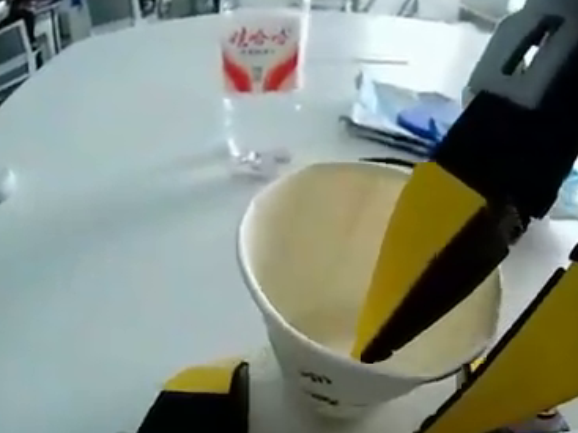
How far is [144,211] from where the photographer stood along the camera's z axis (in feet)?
0.698

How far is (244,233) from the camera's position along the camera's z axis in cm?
8.9

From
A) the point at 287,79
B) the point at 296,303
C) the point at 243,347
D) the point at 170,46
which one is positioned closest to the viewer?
the point at 296,303

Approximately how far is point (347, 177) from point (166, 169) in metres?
0.184

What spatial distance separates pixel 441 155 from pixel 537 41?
0.140 feet

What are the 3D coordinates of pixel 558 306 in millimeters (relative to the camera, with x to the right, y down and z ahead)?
(48, 16, 44)

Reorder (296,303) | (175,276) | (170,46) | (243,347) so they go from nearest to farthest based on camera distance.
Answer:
1. (296,303)
2. (243,347)
3. (175,276)
4. (170,46)

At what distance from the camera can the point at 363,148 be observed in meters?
0.273

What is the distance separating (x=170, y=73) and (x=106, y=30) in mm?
2326

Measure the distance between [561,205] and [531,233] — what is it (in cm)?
3.6

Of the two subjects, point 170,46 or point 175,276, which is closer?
point 175,276

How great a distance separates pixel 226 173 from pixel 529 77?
0.211 m

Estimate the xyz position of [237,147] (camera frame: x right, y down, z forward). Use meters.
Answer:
(-0.038, -0.049, 0.232)

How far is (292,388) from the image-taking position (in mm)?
131

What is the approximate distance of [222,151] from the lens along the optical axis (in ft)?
0.873

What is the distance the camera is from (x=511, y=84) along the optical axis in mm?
62

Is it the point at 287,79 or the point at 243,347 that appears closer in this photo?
the point at 243,347

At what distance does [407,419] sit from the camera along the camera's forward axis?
4.59 inches

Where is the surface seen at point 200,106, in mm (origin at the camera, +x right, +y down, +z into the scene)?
(-97, -116, 336)

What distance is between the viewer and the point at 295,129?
0.295 meters

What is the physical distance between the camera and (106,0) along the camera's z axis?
1795mm

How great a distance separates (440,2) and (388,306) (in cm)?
253.9
